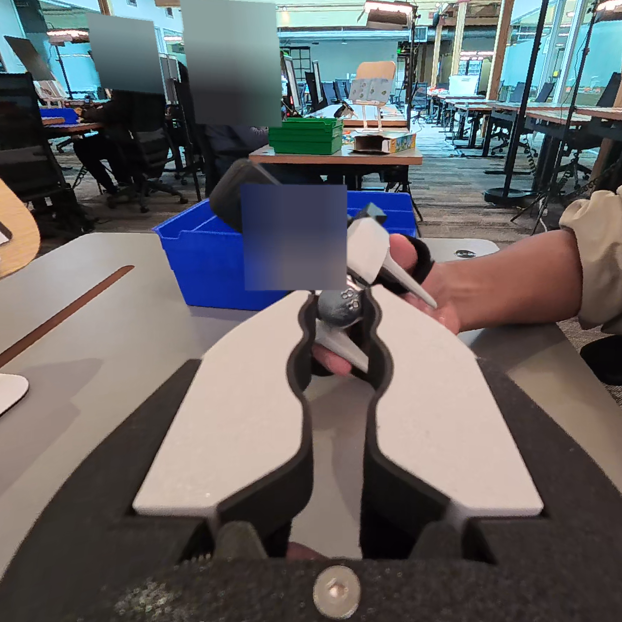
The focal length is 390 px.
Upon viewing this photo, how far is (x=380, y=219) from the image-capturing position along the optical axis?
0.219m

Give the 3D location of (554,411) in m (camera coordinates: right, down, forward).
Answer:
(0.210, 0.086, 0.312)

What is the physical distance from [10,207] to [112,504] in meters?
0.387

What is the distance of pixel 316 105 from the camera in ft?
11.951

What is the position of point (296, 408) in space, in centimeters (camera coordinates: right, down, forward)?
(-0.2, 2.0, 8.1)

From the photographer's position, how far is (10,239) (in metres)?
0.346

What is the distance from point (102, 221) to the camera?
3.403 metres

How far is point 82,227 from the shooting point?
10.344 feet

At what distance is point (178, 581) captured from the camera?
5.1cm

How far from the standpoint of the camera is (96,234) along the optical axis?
0.774 metres

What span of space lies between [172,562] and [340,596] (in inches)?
0.96

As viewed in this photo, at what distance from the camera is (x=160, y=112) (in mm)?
3452

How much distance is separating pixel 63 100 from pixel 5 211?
4126mm

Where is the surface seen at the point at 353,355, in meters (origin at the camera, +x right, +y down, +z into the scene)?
(0.023, 0.023, 0.194)

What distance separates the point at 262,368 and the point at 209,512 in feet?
0.117

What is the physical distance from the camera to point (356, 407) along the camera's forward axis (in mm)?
333
